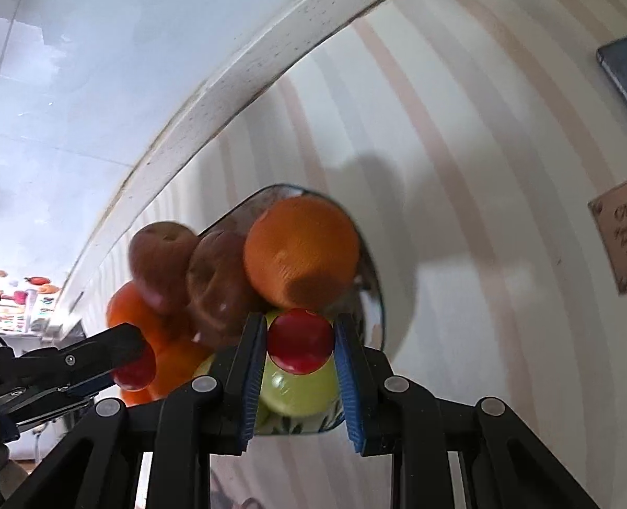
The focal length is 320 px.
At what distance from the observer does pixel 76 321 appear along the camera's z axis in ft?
2.030

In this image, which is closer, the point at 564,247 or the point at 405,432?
the point at 405,432

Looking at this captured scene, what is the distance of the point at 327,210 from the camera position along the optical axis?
0.143m

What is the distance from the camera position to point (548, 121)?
0.417ft

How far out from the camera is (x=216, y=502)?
256mm

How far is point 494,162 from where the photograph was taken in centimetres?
14.7

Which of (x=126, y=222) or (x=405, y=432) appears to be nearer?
(x=405, y=432)

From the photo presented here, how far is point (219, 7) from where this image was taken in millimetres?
182

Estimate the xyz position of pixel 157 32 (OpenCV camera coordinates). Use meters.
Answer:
(-0.118, -0.170, 0.182)

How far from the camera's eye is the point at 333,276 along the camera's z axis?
14.0 centimetres

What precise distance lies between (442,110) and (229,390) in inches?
7.02

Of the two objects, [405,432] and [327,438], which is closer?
[405,432]

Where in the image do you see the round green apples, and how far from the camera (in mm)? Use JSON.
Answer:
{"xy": [296, 387], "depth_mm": 146}

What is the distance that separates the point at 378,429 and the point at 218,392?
0.039 meters

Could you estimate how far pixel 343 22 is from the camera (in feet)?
0.692

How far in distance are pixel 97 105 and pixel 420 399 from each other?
320 millimetres

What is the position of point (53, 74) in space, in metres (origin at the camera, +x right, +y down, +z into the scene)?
(-0.214, -0.147, 0.168)

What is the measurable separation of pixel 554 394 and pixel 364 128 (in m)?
0.193
